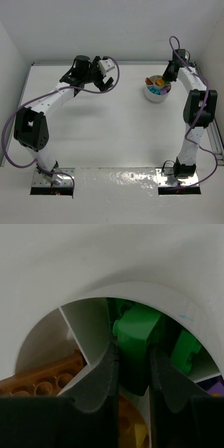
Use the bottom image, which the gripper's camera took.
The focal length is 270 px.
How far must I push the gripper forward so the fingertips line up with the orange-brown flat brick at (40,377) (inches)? roughly 0.2 in
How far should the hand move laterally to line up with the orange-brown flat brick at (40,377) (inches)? 2.6 in to the left
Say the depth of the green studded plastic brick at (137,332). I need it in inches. roughly 5.2 in
